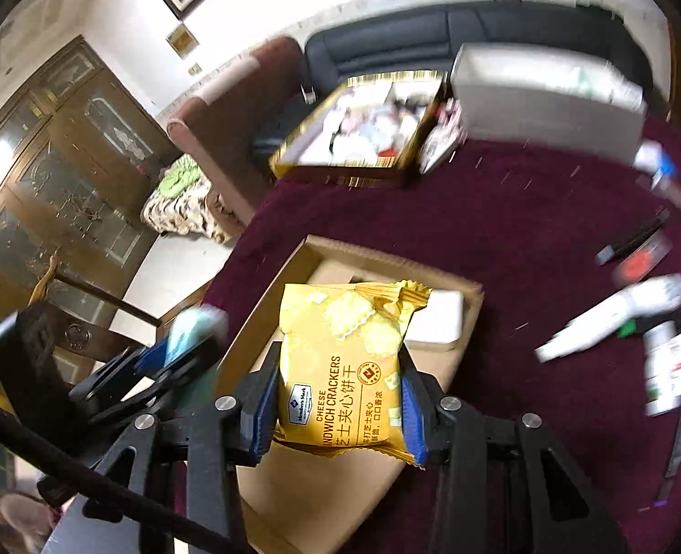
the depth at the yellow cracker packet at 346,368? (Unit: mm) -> 98 millimetres, roughly.
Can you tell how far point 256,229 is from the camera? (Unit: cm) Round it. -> It's roughly 41 centimetres from the lens.
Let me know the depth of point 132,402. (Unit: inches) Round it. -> Roughly 5 inches from the viewpoint.
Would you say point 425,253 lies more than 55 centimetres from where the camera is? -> no
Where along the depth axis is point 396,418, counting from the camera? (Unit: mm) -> Around 91 millimetres.
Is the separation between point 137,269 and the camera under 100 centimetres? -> no
